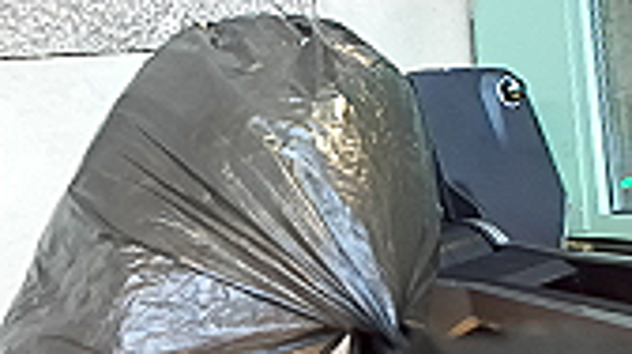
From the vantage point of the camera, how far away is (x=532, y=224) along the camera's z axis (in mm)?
554

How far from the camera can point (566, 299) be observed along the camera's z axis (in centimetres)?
23.9

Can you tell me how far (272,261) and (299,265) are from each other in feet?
0.04

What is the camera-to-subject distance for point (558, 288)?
289 millimetres

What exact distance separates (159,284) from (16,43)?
79.6 cm

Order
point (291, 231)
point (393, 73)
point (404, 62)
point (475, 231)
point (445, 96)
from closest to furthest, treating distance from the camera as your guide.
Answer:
point (291, 231) < point (393, 73) < point (475, 231) < point (445, 96) < point (404, 62)

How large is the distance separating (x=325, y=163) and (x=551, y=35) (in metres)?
0.82

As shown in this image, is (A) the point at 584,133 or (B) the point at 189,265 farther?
(A) the point at 584,133

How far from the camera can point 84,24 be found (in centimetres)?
69.9

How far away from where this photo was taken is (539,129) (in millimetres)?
612

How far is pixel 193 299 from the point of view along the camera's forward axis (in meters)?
0.14

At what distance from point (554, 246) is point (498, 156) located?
173 millimetres

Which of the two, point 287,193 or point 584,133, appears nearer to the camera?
point 287,193

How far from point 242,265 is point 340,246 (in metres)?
0.04

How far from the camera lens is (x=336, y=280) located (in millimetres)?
131

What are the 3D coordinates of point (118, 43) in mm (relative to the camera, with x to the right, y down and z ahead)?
(-416, -282, 719)

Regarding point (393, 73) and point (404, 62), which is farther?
point (404, 62)

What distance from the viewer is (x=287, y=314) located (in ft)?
0.42

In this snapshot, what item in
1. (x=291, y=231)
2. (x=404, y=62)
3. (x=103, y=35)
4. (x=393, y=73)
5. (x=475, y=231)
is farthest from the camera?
(x=404, y=62)

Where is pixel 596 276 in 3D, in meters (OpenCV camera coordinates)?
(0.232, 0.082, 0.281)

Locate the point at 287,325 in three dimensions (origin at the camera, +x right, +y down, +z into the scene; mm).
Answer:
(-11, 56, 129)

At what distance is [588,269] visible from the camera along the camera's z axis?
0.29 m

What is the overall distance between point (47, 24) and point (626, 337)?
952 mm
